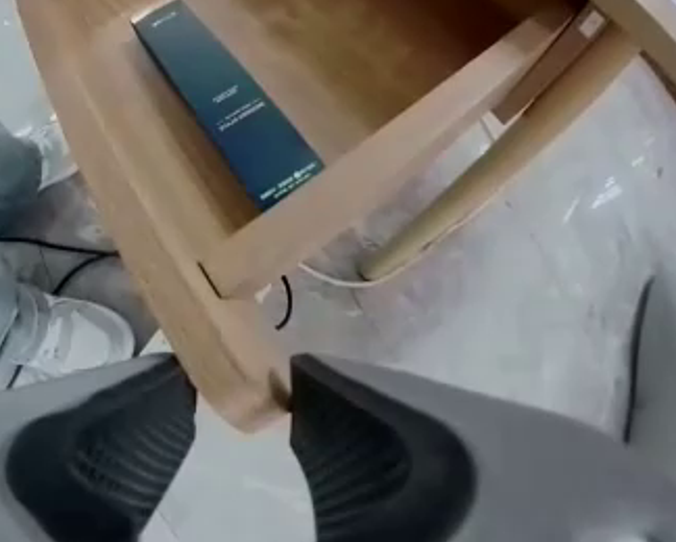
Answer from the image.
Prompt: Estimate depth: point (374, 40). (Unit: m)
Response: 0.190 meters

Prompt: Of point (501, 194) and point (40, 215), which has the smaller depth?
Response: point (40, 215)

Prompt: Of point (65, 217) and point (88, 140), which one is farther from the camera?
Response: point (65, 217)

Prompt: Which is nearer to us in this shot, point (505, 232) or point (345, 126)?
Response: point (345, 126)

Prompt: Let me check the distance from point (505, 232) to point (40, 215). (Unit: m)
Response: 0.881 meters

